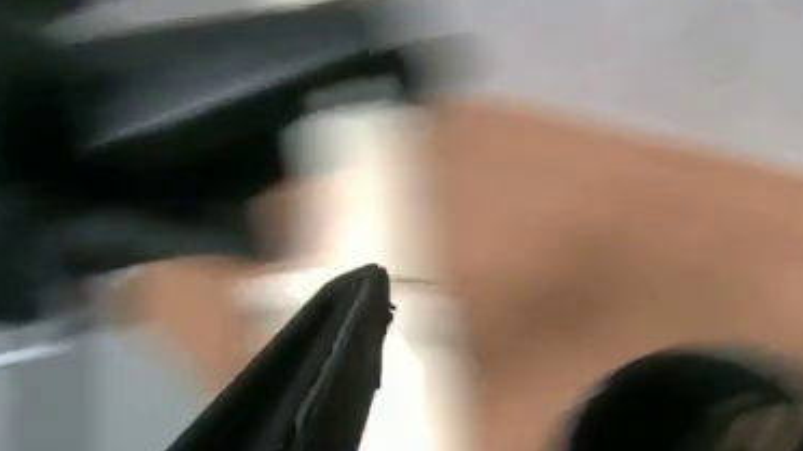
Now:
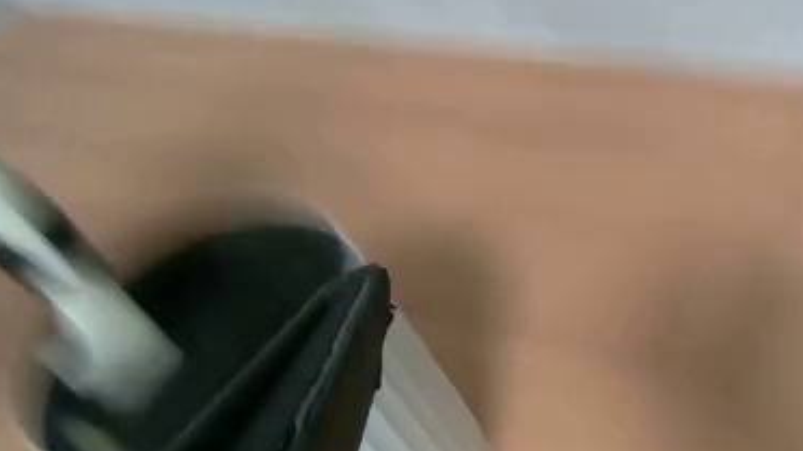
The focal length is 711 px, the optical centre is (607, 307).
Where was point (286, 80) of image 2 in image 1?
[645, 191]
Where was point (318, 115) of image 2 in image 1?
[674, 229]
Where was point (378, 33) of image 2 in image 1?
[740, 162]
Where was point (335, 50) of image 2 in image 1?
[693, 170]
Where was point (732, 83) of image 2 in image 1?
out of view
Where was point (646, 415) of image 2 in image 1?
out of view
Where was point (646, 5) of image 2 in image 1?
out of view
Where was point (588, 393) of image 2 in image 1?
out of view
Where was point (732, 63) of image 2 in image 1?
out of view
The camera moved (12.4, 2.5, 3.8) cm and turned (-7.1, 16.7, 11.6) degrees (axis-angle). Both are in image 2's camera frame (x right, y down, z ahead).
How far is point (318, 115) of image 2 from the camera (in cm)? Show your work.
Same point in image 1: (674, 229)
Lens distortion: small
Corrected for the turn = (674, 229) rotated by (7.1, -16.7, -11.6) degrees = (438, 145)
Parallax in x = 438 - 318 = 120 px
Pixels from centre = 438 - 607 = -169 px
Depth = (focal length × move right - pixels from centre × move ahead) / parallax = (711 × 12.4 - (-169) × 3.8) / 120 = (8816.4 - (-642.2)) / 120 = 9458.6 / 120 = 78.8 cm
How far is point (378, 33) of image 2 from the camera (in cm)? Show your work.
Same point in image 1: (740, 162)
Lens distortion: small
Corrected for the turn = (740, 162) rotated by (7.1, -16.7, -11.6) degrees = (491, 65)
Parallax in x = 491 - 378 = 113 px
Pixels from centre = 491 - 607 = -116 px
Depth = (focal length × move right - pixels from centre × move ahead) / parallax = (711 × 12.4 - (-116) × 3.8) / 113 = (8816.4 - (-440.8)) / 113 = 9257.2 / 113 = 81.9 cm
